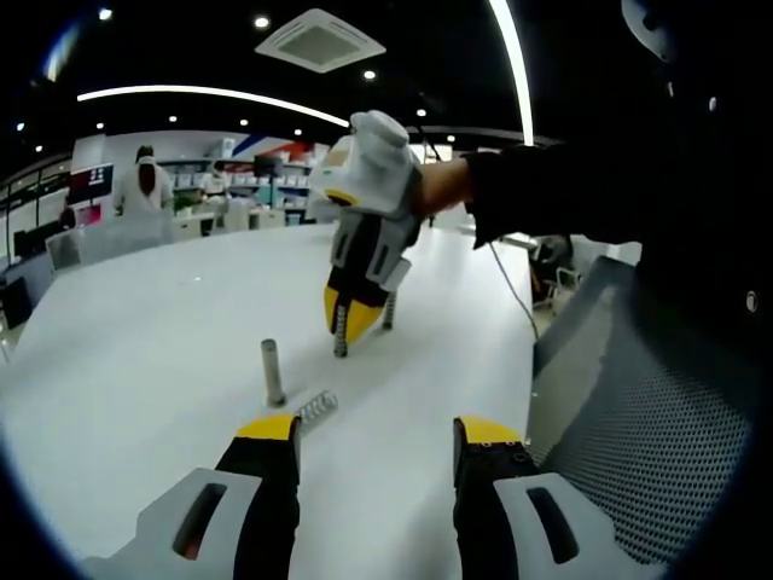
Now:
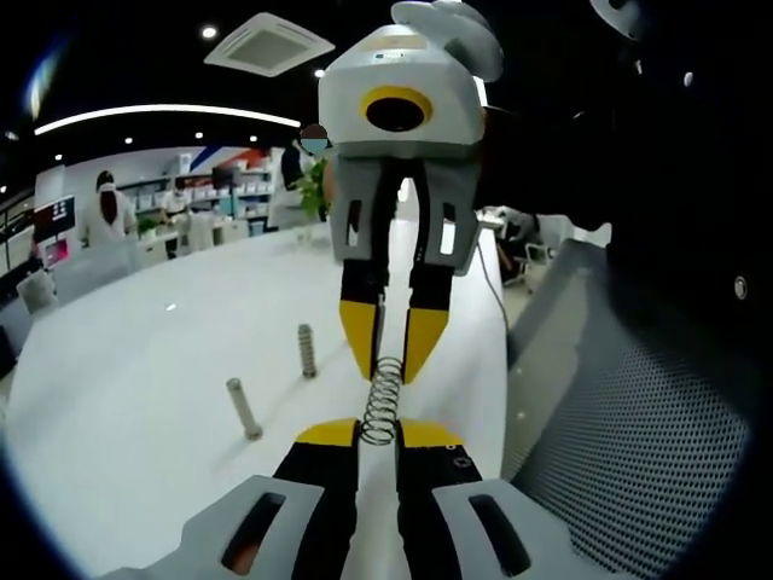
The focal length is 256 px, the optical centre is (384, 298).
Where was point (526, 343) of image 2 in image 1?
[552, 354]
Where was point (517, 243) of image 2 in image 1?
[549, 266]
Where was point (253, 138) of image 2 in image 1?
[297, 131]
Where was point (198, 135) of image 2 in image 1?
[243, 123]
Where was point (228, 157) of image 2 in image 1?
[272, 148]
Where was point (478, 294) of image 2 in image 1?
[509, 304]
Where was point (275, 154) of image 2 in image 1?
[319, 150]
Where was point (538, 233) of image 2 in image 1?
[570, 258]
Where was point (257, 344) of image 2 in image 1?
[290, 321]
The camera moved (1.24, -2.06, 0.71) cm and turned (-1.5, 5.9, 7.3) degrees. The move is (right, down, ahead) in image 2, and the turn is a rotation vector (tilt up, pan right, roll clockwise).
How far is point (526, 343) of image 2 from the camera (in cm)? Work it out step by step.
Match in image 1: (552, 354)
Lens distortion: too large to triangulate
Estimated depth ≈ 30.0 cm
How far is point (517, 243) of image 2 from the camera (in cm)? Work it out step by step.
Match in image 1: (549, 266)
Lens distortion: too large to triangulate
Estimated depth ≈ 311.1 cm
